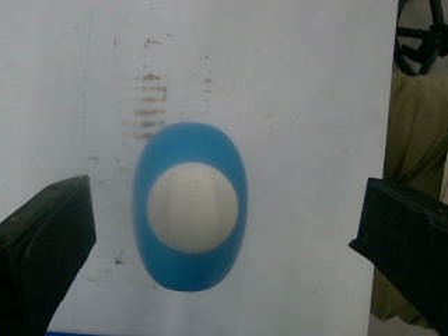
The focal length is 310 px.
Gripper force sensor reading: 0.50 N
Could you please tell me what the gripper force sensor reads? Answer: The gripper force sensor reads 0.50 N.
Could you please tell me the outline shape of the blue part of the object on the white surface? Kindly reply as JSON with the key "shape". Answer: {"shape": "oval"}
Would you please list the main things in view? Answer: Blue-and-white object, white surface, dark gripper fingers, khaki fabric
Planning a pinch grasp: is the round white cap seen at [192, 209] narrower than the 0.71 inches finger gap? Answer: no
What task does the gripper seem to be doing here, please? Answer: Reaching to grasp an object
